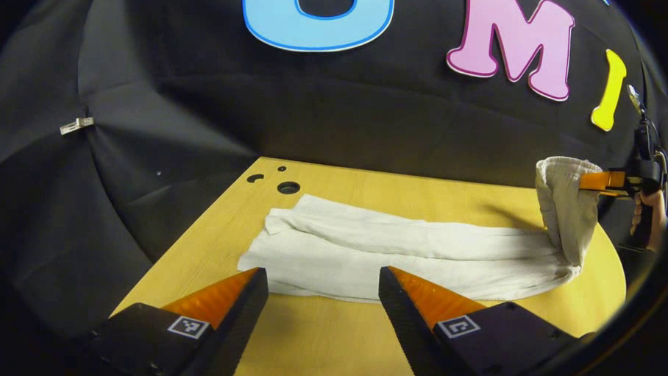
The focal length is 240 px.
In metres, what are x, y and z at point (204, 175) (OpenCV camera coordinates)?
(-0.405, -0.037, 0.662)

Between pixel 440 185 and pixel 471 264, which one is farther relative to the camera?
pixel 440 185

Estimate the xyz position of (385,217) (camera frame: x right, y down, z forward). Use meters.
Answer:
(0.109, 0.071, 0.484)

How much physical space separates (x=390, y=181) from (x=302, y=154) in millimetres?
251

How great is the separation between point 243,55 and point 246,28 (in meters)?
0.07

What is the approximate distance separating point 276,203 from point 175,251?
9.96 inches

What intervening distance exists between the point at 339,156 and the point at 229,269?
1.356ft

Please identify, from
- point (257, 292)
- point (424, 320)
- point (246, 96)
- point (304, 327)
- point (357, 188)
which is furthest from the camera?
point (357, 188)

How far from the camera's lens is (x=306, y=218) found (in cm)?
46.1

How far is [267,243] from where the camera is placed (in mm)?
401

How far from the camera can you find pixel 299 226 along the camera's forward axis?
0.44 meters

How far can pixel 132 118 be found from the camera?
0.46 m

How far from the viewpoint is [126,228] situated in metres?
0.55

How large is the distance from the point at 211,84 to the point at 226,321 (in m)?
0.57

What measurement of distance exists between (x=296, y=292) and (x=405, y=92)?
1.503ft

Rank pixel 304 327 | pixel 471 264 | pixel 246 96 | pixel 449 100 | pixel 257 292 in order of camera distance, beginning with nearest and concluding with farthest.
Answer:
pixel 257 292, pixel 304 327, pixel 471 264, pixel 449 100, pixel 246 96

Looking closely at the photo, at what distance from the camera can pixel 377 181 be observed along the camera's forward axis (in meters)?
0.62

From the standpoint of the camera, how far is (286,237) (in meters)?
0.42

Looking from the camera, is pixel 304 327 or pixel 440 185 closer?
pixel 304 327

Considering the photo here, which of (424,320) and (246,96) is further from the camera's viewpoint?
(246,96)

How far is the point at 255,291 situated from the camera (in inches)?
4.81

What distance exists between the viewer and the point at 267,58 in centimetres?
40.3

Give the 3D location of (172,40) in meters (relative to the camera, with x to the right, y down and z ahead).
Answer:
(-0.394, -0.396, 0.362)
